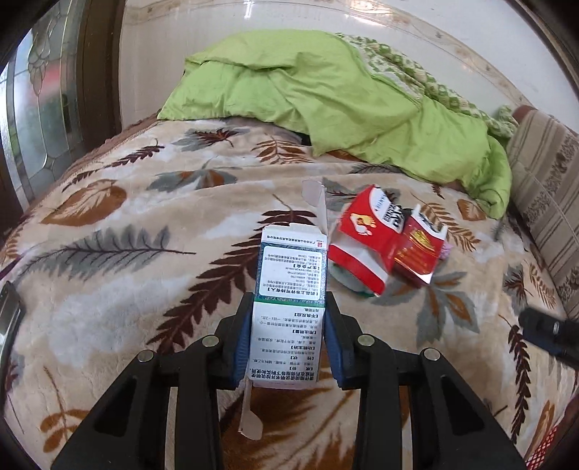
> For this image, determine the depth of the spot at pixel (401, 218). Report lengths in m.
0.200 metres
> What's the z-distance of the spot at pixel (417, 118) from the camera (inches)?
18.0 inches
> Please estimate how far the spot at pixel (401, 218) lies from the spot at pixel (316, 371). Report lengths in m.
0.169 metres
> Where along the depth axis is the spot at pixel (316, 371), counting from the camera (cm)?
9.1 centimetres
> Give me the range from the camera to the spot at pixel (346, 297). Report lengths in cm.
19.5 centimetres
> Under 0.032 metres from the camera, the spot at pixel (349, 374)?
no
